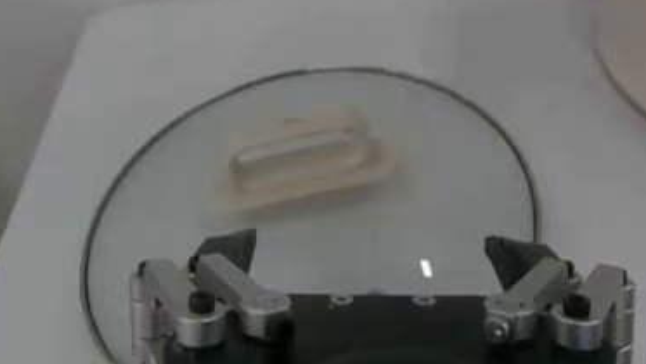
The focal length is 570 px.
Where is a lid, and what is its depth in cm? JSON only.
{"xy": [348, 160], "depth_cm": 33.5}
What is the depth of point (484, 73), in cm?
44.8
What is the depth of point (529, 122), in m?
0.399
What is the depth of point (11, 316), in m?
0.328
